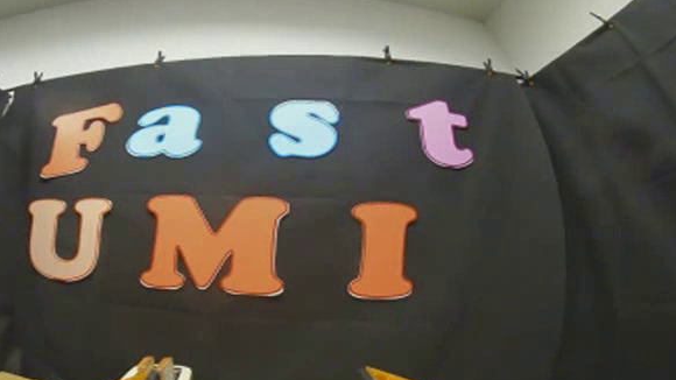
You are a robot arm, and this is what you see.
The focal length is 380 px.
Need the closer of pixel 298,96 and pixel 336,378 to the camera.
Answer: pixel 336,378
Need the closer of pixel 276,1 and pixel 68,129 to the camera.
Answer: pixel 68,129
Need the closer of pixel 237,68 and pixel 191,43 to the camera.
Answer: pixel 237,68
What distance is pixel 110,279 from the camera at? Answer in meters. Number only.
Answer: 0.895
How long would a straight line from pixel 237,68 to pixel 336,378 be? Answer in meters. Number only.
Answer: 1.112
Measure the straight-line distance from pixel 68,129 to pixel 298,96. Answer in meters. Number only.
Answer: 0.776
